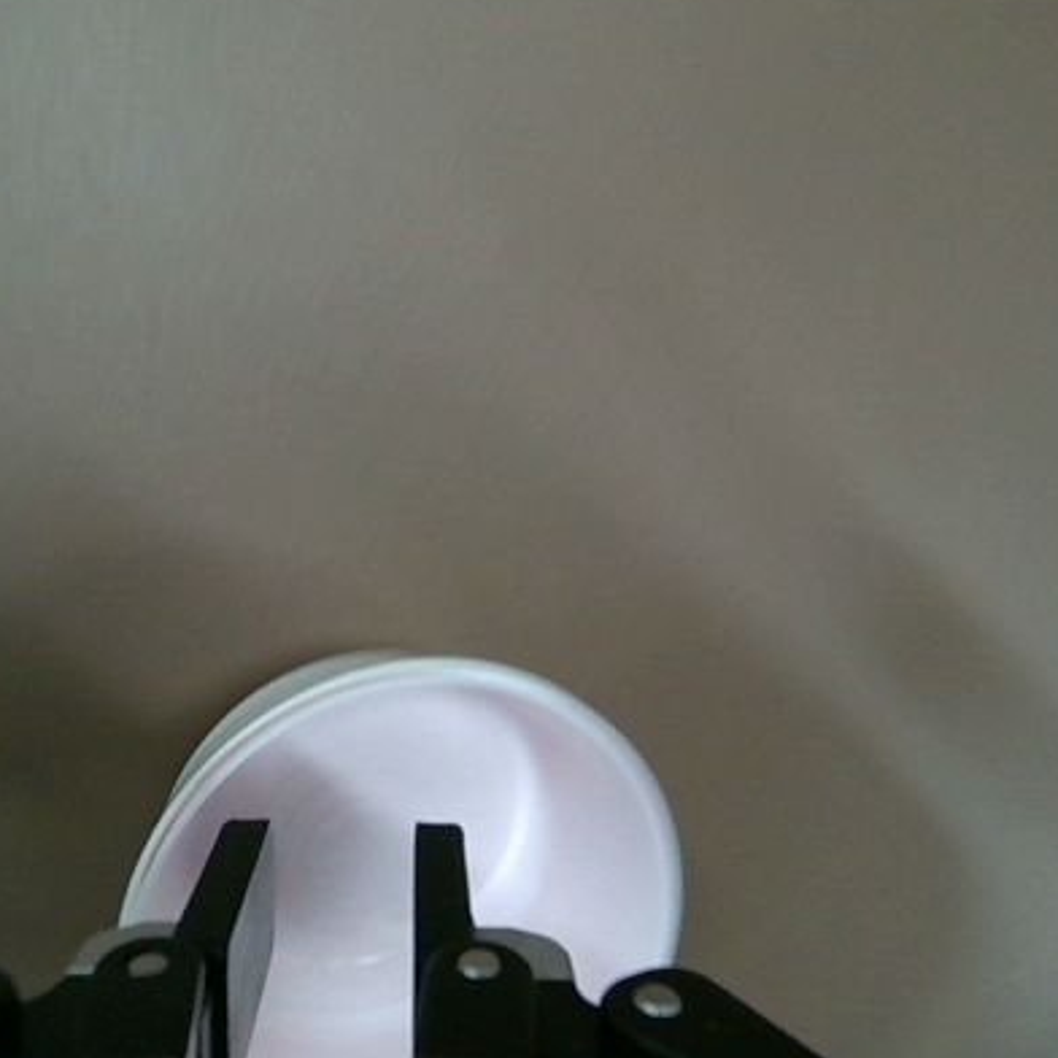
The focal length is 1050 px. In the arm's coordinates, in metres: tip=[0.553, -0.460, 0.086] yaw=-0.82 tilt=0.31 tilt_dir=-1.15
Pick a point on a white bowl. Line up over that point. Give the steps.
White bowl: at (354, 748)
Where the gripper would land: (265, 709)
Error right in the picture ≈ 0.018 m
Error up in the picture ≈ -0.009 m
Picture right, in the arm's axes = (cos(yaw), sin(yaw)) = (cos(-0.82), sin(-0.82)) = (0.682, -0.731)
Picture up, in the arm's axes = (-sin(yaw), cos(yaw)) = (0.731, 0.682)
Move = error right × picture right + error up × picture up = 0.018 × (0.682, -0.731) + (-0.009) × (0.731, 0.682) = (0.006, -0.019) m
New position = tip + move = (0.553, -0.460) + (0.006, -0.019) = (0.559, -0.479) m
Length of the move = √(0.006² + (-0.019)²) = 0.01992 m
Already lined up (within 0.02 m)? 0.01992 < 0.02, so yes
